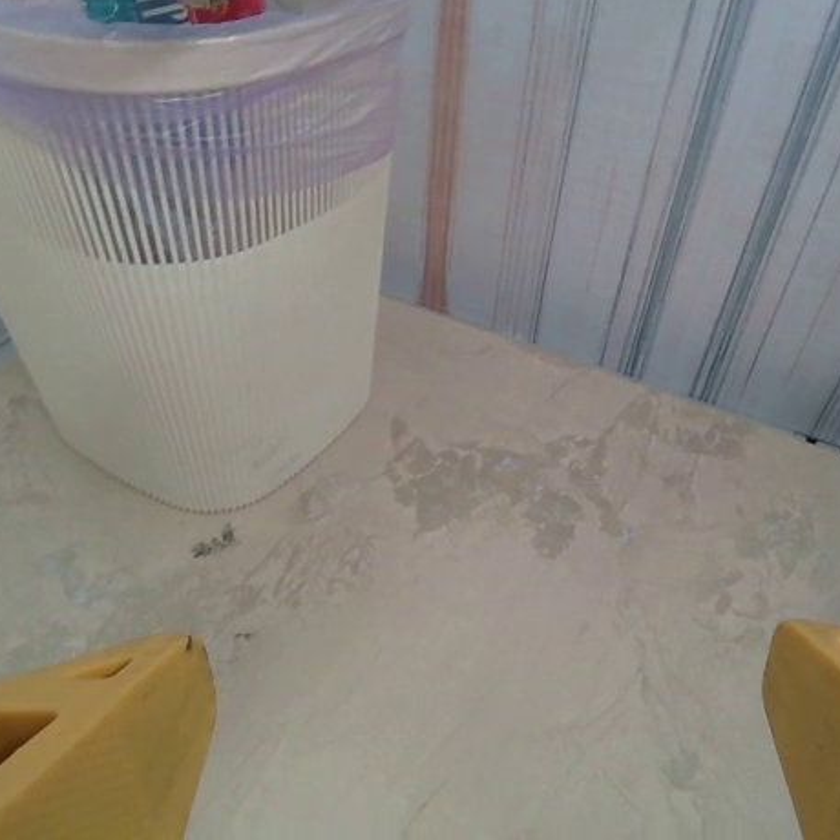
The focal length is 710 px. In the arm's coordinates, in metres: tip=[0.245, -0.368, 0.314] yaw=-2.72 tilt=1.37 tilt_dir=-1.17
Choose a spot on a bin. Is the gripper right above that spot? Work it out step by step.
Bin: at (165, 199)
Going straight down, the gripper lands: below the picture
Offset right in the picture ~ -0.135 m
Offset up in the picture ~ 0.241 m
Picture right, in the arm's axes = (cos(yaw), sin(yaw)) = (cos(-2.72), sin(-2.72)) = (-0.912, -0.409)
Picture up, in the arm's axes = (-sin(yaw), cos(yaw)) = (0.409, -0.912)
Move = offset right * picture right + offset up * picture up = -0.135 * (-0.912, -0.409) + 0.241 * (0.409, -0.912) = (0.222, -0.165) m
New position = tip + move = (0.245, -0.368) + (0.222, -0.165) = (0.467, -0.533) m
Length of the move = sqrt(0.222**2 + (-0.165)**2) = 0.277 m
Lined up (within 0.02 m)? 0.277 >= 0.02, so no
